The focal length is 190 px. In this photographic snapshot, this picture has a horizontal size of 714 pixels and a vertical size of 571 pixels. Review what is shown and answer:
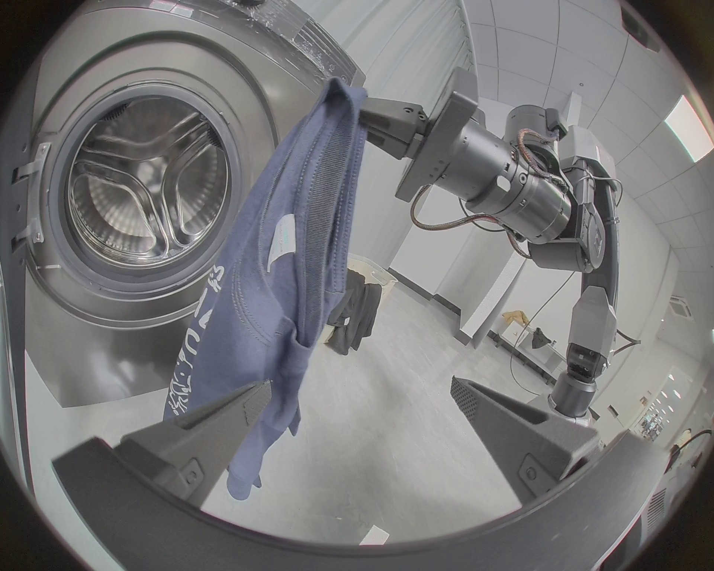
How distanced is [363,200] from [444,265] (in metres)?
1.401

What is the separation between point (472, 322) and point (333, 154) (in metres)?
1.824

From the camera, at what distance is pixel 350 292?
65.8 cm

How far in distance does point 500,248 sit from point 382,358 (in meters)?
1.856

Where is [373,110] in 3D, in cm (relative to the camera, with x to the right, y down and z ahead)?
(1.1, -11.6, 10.1)

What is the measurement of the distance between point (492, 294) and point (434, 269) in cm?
95.6

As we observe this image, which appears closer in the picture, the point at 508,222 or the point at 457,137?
the point at 457,137

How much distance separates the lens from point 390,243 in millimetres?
2254

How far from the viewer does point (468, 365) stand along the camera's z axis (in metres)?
1.253

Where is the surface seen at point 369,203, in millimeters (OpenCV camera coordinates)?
(107, -678, 1524)

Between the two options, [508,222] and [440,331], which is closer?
[508,222]

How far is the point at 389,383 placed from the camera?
77.3cm

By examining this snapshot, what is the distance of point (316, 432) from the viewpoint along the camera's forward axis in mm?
457

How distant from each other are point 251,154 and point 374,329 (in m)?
1.037

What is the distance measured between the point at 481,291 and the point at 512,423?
2056 mm

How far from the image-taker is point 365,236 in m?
1.787

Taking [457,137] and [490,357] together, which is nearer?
[457,137]

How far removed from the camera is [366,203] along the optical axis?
1494 millimetres

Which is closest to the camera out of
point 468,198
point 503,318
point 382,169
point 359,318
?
point 468,198

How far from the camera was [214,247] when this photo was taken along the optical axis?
295 mm

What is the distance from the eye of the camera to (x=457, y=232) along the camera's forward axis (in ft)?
7.013

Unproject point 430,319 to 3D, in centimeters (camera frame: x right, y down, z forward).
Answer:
(70.5, 33.2, 176.9)

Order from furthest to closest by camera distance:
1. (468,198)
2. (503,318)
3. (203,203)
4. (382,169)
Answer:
1. (503,318)
2. (382,169)
3. (203,203)
4. (468,198)
